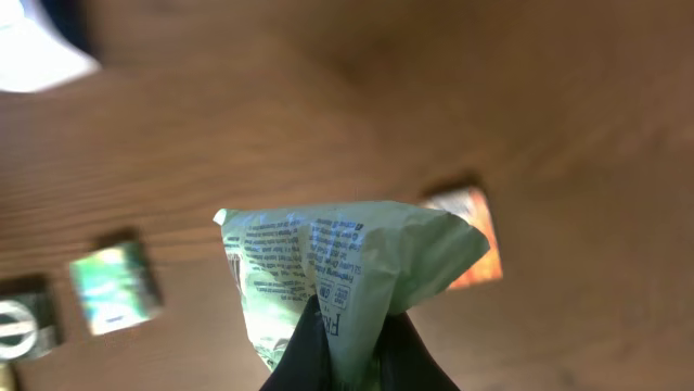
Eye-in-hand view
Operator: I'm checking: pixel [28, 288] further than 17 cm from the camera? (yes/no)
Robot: yes
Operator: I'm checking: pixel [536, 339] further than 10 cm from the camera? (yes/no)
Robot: yes
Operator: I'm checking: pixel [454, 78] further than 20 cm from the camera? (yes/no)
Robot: yes
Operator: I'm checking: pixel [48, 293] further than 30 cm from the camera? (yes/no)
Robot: yes
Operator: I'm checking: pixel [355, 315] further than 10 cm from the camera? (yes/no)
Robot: no
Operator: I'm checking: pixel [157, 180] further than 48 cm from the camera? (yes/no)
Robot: no
